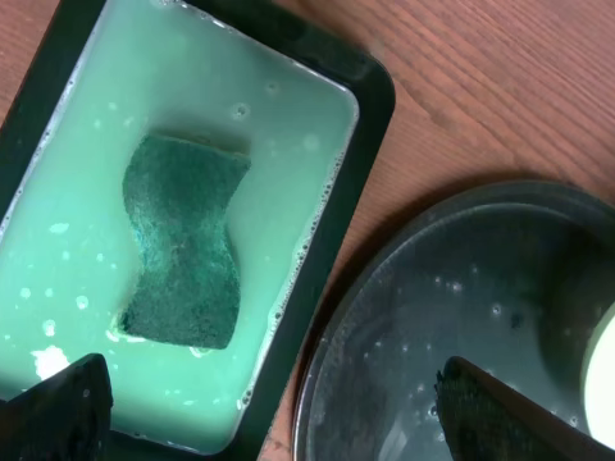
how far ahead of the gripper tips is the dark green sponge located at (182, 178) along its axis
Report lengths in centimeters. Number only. 14.8
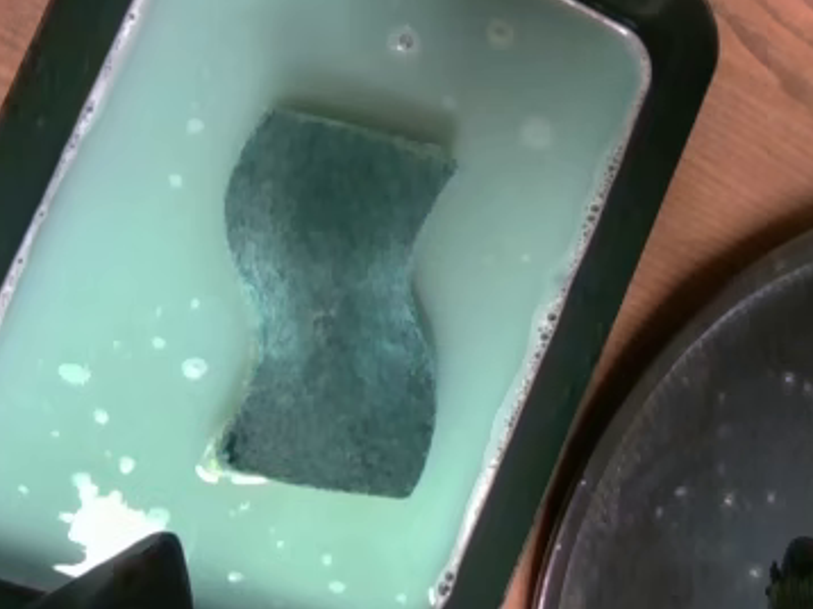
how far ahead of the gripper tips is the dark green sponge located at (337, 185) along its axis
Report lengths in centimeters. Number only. 14.8
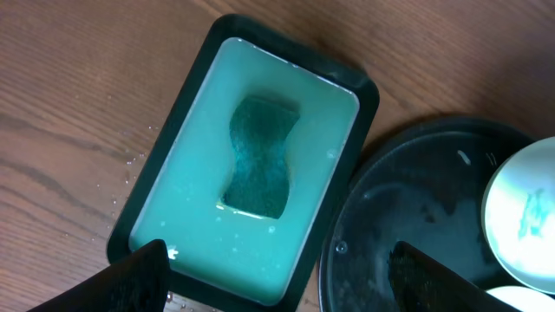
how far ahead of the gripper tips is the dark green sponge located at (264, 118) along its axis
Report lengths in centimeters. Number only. 20.4
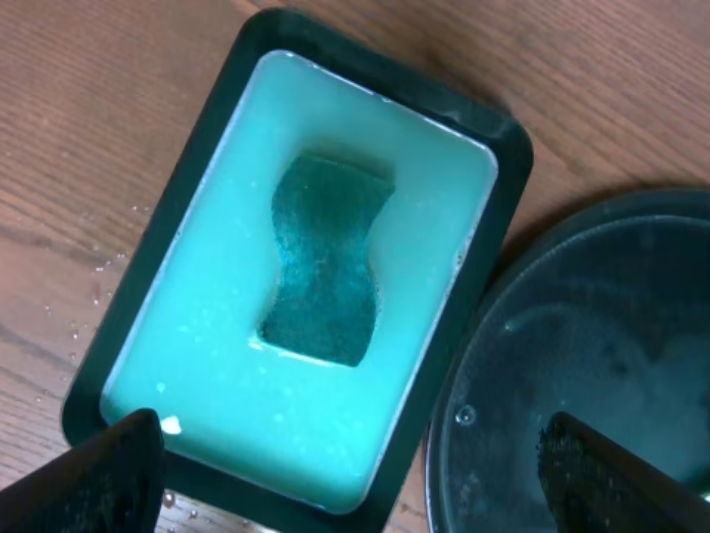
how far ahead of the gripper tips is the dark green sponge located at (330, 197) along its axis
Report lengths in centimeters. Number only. 20.0
